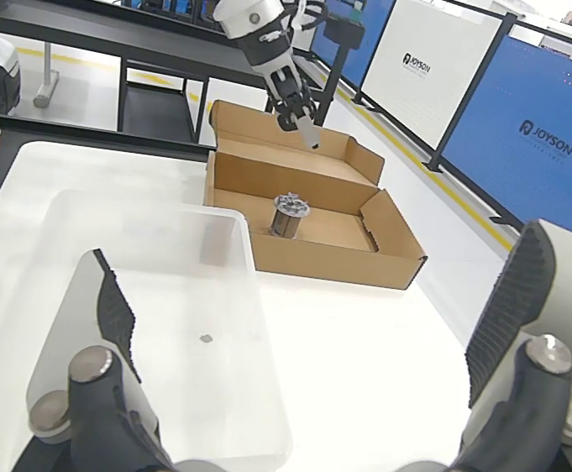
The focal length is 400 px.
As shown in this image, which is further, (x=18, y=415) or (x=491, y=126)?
(x=491, y=126)

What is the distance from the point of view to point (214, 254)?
51.2 centimetres

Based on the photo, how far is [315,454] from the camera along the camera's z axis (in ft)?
1.180

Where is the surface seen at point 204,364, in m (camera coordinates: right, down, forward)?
(-0.079, 0.124, 0.405)

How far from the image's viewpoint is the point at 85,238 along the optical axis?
477 millimetres

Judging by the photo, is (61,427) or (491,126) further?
(491,126)

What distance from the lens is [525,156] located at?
2.261 meters

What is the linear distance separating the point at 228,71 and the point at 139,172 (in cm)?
37.0

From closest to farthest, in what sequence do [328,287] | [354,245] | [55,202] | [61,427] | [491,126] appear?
1. [61,427]
2. [55,202]
3. [328,287]
4. [354,245]
5. [491,126]

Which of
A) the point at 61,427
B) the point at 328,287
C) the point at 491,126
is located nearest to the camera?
the point at 61,427

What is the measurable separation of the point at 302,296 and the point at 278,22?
0.332 m

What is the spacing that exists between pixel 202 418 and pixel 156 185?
40.6 cm

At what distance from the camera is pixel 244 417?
36.9 centimetres

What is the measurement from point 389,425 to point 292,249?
0.245 metres

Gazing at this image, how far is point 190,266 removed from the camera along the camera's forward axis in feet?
1.661

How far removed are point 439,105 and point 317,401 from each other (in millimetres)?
2940

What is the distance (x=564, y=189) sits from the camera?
203.4cm

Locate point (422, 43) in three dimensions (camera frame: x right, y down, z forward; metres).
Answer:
(1.089, -1.545, 3.053)

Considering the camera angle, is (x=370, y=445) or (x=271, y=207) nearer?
(x=370, y=445)

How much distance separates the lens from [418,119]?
3101 millimetres

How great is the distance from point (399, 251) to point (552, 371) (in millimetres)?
565

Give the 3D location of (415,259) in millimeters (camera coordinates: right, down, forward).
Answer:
(186, 41, 583)

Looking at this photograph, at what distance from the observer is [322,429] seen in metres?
0.379
